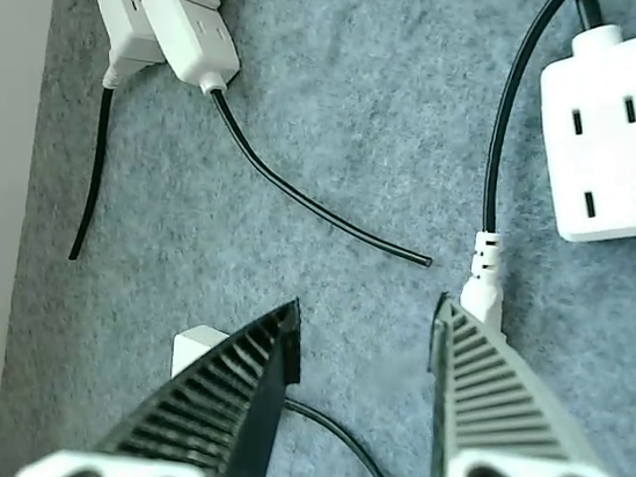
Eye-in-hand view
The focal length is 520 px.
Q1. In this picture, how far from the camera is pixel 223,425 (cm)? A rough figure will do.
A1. 9

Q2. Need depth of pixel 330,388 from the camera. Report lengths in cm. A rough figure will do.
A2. 22

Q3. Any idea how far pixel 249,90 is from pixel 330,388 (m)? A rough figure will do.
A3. 0.14

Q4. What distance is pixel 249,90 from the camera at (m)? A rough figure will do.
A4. 0.24

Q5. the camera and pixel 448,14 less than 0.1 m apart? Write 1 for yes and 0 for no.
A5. 0

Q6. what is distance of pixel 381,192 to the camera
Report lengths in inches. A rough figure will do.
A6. 8

